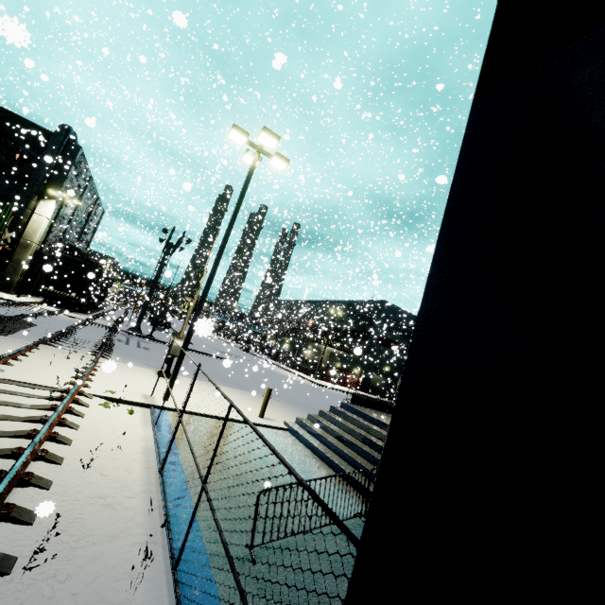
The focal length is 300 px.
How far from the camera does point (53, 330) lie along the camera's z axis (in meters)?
16.6

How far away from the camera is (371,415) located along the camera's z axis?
11922mm

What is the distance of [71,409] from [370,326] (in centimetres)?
4563

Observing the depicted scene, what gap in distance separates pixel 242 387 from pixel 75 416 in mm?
12498

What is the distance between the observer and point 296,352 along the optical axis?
164 feet

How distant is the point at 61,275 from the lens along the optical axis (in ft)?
91.6

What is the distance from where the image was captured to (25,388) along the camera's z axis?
7.54 m

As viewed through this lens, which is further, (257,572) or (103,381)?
(103,381)

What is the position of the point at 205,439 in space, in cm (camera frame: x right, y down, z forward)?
(-263, 370, 820)

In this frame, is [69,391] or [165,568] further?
[69,391]

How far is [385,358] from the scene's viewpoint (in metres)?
49.2

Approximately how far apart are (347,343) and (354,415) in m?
41.1

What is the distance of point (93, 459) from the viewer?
218 inches

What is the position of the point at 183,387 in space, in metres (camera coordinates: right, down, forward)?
(-5.03, 3.59, 12.84)

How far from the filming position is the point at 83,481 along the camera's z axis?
4.81 meters

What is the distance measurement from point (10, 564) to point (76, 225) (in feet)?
148

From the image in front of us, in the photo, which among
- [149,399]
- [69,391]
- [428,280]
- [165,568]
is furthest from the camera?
[149,399]

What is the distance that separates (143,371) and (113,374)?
6.59 feet

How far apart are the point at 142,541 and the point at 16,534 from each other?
1374 millimetres

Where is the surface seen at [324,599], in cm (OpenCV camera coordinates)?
(28, 372, 378)

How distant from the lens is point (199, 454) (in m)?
7.17

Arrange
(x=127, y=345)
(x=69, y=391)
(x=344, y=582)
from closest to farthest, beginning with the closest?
(x=344, y=582) → (x=69, y=391) → (x=127, y=345)

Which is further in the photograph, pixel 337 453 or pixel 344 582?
pixel 337 453
